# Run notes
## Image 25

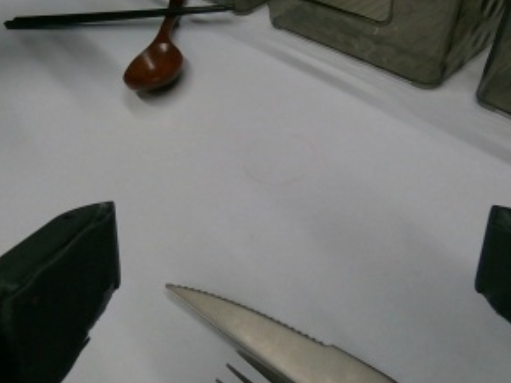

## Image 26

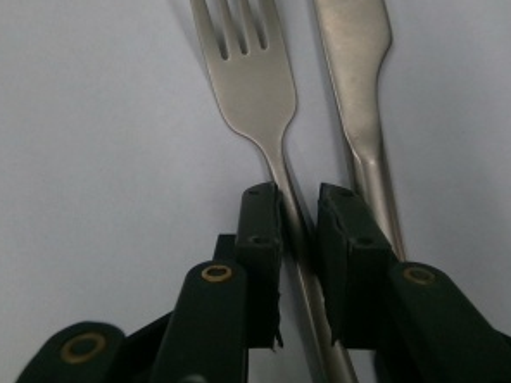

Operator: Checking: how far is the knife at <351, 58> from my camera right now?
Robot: 11.1 cm.
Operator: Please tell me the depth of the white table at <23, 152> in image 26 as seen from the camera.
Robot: 10.9 cm.
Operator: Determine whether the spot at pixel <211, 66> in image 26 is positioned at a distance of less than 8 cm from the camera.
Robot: Nope.
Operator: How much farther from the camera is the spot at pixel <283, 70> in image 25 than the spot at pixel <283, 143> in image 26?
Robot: 16.5 cm.
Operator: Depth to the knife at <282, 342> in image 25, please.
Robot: 14.1 cm.
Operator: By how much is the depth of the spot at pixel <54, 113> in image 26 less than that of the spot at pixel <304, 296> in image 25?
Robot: 4.3 cm.
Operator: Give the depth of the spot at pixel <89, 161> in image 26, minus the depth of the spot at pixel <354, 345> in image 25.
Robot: -2.8 cm.
